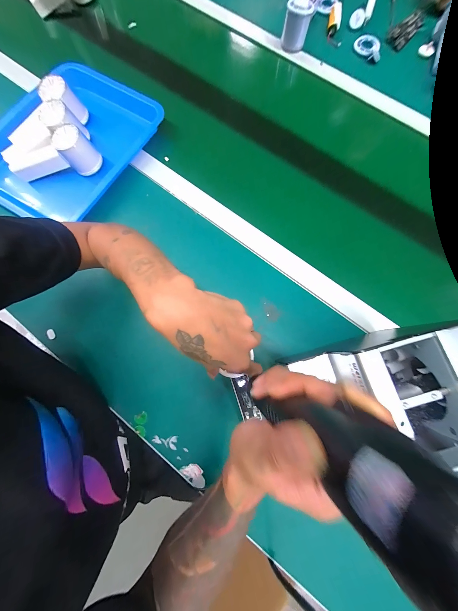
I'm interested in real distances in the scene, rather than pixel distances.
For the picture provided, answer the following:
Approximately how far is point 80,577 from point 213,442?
0.17 m

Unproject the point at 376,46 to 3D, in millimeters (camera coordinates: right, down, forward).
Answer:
(344, -604, 494)

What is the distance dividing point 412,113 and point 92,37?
2.747ft

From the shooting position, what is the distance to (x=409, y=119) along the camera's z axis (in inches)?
18.57

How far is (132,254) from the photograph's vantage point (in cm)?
23.9

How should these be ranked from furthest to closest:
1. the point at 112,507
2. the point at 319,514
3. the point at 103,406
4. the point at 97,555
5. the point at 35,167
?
the point at 35,167 > the point at 103,406 > the point at 112,507 > the point at 97,555 > the point at 319,514

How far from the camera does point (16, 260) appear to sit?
8.22 inches

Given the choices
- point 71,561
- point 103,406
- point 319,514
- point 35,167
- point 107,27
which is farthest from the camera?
point 107,27

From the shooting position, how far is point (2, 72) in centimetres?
50.3

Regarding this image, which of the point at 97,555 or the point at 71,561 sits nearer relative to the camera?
the point at 71,561

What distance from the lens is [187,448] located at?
0.32 meters

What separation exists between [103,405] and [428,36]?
1074 millimetres

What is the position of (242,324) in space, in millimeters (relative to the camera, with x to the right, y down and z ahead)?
(14, 20, 221)

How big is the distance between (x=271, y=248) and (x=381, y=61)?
1.897 ft

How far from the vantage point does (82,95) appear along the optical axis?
481mm

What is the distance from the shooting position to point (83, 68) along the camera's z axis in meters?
0.45

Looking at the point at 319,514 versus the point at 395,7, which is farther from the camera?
the point at 395,7

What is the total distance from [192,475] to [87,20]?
1067 mm

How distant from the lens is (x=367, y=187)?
455 mm

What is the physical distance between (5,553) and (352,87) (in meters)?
0.88

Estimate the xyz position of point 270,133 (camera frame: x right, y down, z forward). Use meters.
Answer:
(0.090, -0.376, 0.463)

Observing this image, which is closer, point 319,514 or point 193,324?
point 319,514

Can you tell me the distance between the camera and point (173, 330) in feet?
0.61
